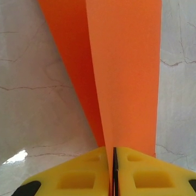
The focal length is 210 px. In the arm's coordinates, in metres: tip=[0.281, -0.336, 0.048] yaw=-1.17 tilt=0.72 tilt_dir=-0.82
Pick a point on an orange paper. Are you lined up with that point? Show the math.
Orange paper: pixel (120, 54)
Going straight down, the gripper lands at: (78, 133)
Offset right in the picture ≈ 0.026 m
Offset up in the picture ≈ 0.041 m
Picture right, in the arm's axes = (cos(yaw), sin(yaw)) = (cos(-1.17), sin(-1.17)) = (0.390, -0.921)
Picture up, in the arm's axes = (-sin(yaw), cos(yaw)) = (0.921, 0.390)
Move = offset right × picture right + offset up × picture up = 0.026 × (0.390, -0.921) + 0.041 × (0.921, 0.390) = (0.048, -0.008) m
Goal = tip + move = (0.281, -0.336) + (0.048, -0.008) = (0.329, -0.344) m
Distance to move = √(0.048² + (-0.008)²) = 0.049 m
Lined up (within 0.02 m)? 0.049 ≥ 0.02, so no
